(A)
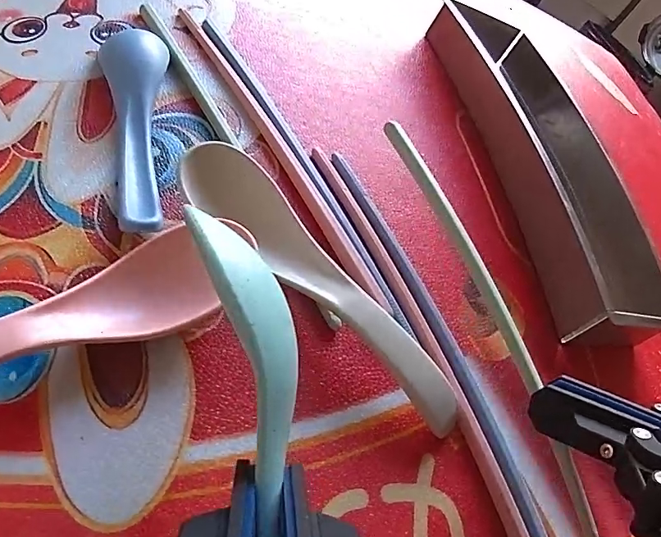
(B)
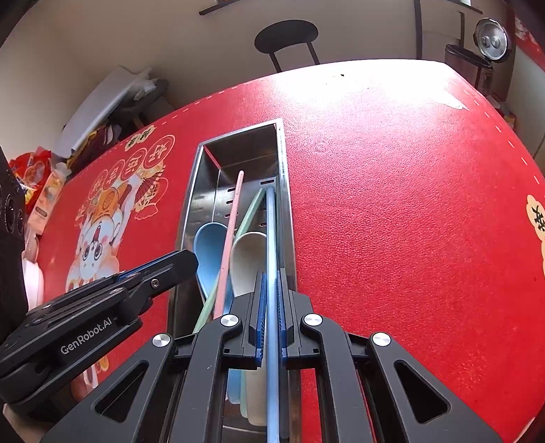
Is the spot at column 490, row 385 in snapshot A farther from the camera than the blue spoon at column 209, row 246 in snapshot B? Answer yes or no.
yes
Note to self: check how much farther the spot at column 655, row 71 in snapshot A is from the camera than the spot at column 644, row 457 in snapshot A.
1147 mm
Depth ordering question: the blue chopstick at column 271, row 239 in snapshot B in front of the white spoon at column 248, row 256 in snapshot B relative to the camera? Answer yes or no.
yes
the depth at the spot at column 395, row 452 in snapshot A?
180 mm
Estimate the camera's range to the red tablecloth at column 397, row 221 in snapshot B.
161 mm
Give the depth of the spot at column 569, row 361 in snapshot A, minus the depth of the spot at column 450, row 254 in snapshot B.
115 mm
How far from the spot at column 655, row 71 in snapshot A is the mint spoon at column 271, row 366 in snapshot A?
1711 mm
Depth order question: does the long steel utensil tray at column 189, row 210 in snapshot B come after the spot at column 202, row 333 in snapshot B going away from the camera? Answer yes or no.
yes
